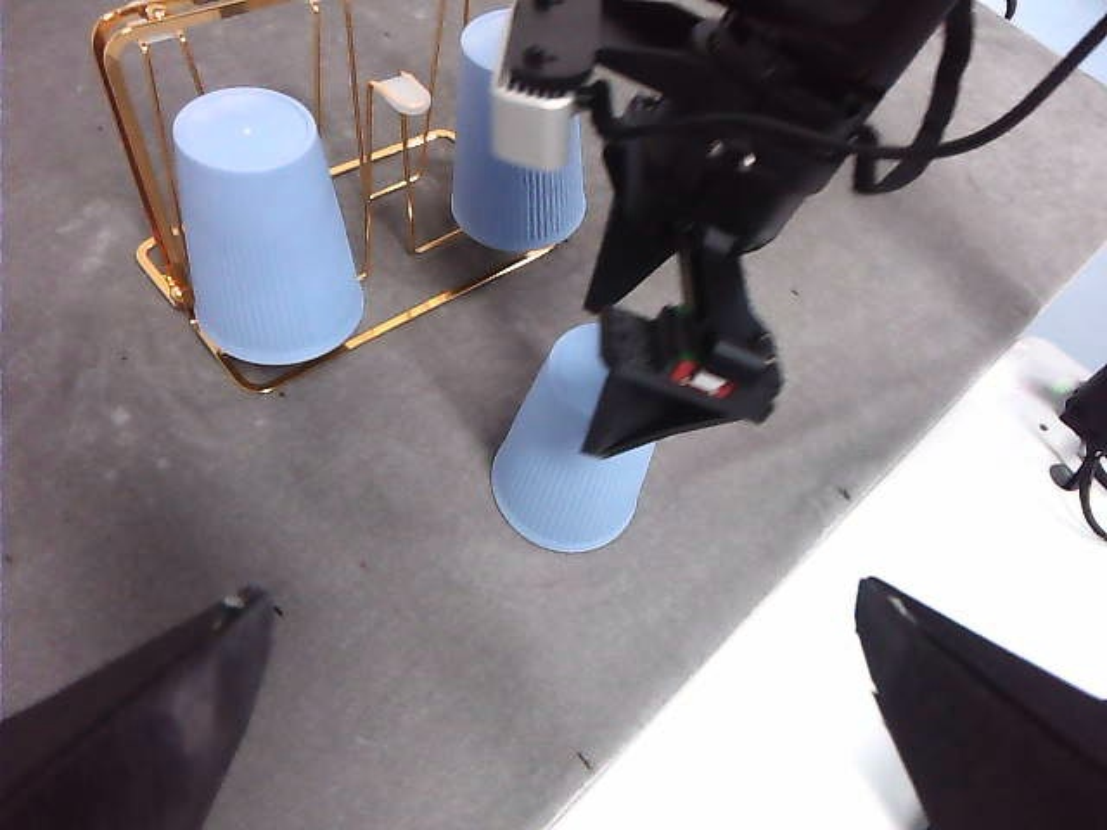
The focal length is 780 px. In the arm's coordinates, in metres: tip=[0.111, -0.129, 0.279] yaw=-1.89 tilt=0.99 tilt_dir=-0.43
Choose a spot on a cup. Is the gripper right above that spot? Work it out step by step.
Cup: pixel (564, 476)
Going straight down, the gripper lands: below the image
Gap right in the image ≈ 0.032 m
Gap up in the image ≈ 0.149 m
Image right, in the arm's axes = (cos(yaw), sin(yaw)) = (cos(-1.89), sin(-1.89)) = (-0.314, -0.949)
Image up, in the arm's axes = (-sin(yaw), cos(yaw)) = (0.949, -0.314)
Move = gap right · image right + gap up · image up = 0.032 · (-0.314, -0.949) + 0.149 · (0.949, -0.314) = (0.131, -0.077) m
New position = tip + move = (0.111, -0.129) + (0.131, -0.077) = (0.242, -0.206) m
Length of the move = √(0.131² + (-0.077)²) = 0.152 m
Lined up (within 0.02 m)? 0.152 ≥ 0.02, so no
